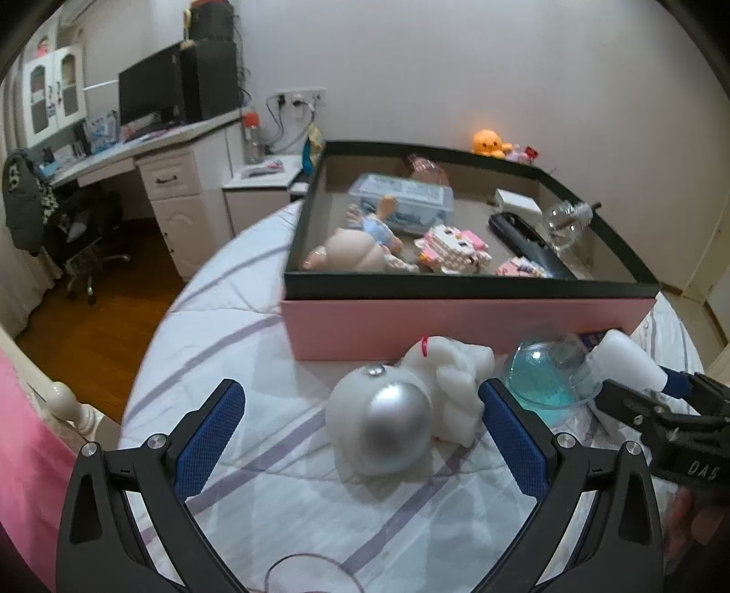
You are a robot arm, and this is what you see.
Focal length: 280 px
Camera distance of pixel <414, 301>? 119 mm
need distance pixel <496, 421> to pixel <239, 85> 1522 mm
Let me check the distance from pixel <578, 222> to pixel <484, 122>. 1178 mm
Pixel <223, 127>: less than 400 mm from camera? no
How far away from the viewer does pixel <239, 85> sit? 968 mm
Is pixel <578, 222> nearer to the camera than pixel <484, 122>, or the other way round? pixel <578, 222>
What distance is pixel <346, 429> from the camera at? 89 mm
